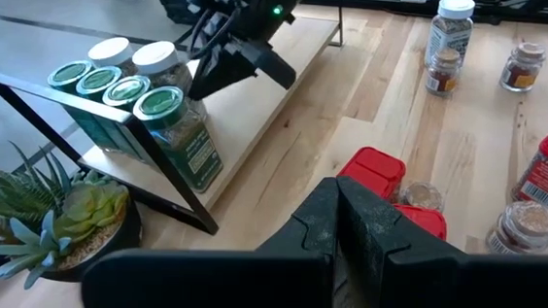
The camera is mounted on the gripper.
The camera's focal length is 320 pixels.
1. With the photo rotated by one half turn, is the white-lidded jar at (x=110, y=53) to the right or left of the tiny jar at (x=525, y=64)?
Right
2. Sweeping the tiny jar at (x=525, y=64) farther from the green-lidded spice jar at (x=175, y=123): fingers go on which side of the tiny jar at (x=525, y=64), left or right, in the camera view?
Left
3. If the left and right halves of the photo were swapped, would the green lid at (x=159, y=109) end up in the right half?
Yes
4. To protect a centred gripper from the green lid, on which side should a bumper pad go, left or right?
Left
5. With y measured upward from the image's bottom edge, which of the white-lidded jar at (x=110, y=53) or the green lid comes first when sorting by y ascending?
The green lid
